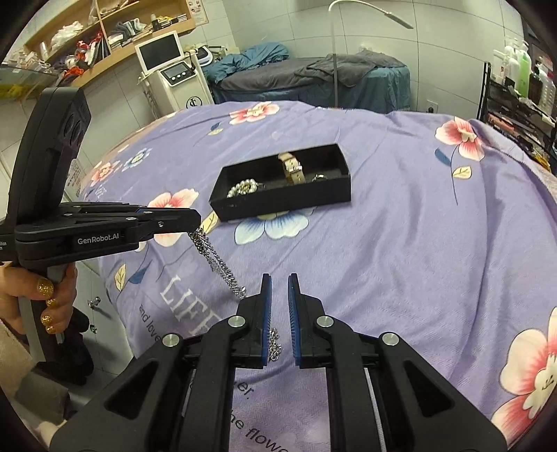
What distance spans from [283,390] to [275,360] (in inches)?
1.18

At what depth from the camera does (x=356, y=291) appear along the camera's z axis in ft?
0.606

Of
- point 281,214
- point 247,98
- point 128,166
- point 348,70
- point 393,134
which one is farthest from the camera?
point 247,98

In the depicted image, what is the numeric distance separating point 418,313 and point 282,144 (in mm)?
393

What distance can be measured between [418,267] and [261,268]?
0.561ft

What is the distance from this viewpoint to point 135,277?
0.269m

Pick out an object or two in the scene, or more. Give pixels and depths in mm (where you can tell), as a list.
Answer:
- screen [162,53]
- purple floral bedsheet [417,243]: 196 mm

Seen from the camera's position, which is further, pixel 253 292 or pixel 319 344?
pixel 253 292

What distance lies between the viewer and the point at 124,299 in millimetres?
250

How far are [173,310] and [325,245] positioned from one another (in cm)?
19.7

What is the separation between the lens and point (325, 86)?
0.840 metres

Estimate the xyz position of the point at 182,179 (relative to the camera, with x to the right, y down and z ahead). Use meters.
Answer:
(-0.207, -0.100, 0.429)

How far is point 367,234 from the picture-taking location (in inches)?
9.02

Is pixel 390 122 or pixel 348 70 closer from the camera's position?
pixel 390 122

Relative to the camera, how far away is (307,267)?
223 millimetres

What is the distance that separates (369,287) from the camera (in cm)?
18.3

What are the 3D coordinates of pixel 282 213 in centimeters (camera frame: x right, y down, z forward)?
(0.7, -1.6, 29.6)

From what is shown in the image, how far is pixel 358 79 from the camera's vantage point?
2.429 feet
